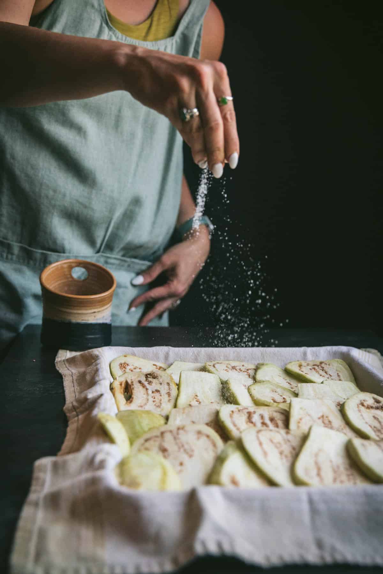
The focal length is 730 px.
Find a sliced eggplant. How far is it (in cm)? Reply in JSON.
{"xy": [183, 450], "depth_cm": 66.5}
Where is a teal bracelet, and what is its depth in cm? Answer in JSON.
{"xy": [190, 225], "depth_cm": 122.6}
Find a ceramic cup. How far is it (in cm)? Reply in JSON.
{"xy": [76, 305], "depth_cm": 88.4}
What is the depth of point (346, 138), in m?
1.36
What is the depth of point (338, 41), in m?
1.31
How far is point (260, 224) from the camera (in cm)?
139.6
